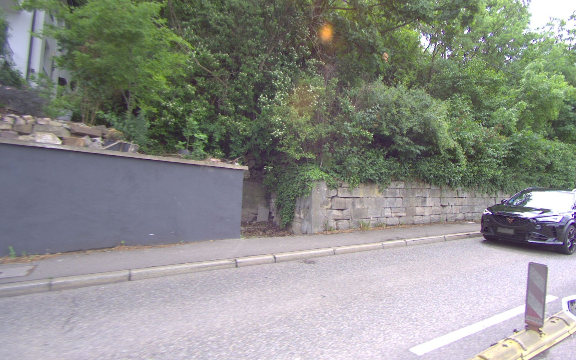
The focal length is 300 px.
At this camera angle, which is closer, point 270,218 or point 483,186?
point 270,218

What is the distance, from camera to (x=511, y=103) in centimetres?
1204

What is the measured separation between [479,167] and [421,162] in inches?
142

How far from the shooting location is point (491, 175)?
12.9 m

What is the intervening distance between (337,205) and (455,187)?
6.01m

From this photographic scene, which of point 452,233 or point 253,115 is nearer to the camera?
point 452,233

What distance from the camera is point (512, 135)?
1271 centimetres

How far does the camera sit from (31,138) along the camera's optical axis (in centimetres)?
535

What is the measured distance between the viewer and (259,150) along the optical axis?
10704 millimetres

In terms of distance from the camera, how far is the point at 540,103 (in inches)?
546

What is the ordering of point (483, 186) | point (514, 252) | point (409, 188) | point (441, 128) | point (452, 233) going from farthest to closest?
1. point (483, 186)
2. point (409, 188)
3. point (441, 128)
4. point (452, 233)
5. point (514, 252)

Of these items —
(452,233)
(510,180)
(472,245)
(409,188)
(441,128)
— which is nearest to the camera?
(472,245)

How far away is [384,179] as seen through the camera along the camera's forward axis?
9340mm

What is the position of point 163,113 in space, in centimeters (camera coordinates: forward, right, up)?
(827, -355, 184)

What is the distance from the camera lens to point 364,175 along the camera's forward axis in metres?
8.67

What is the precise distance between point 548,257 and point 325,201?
5.01m

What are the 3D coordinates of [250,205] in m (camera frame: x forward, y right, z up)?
(10.14, -1.37, -0.79)

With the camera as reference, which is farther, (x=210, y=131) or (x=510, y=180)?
(x=510, y=180)

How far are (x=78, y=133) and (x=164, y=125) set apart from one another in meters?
3.00

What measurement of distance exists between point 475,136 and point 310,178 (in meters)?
7.27

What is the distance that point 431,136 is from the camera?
934 cm

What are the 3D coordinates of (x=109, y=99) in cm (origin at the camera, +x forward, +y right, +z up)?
(992, -607, 266)

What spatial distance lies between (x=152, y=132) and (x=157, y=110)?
0.65m
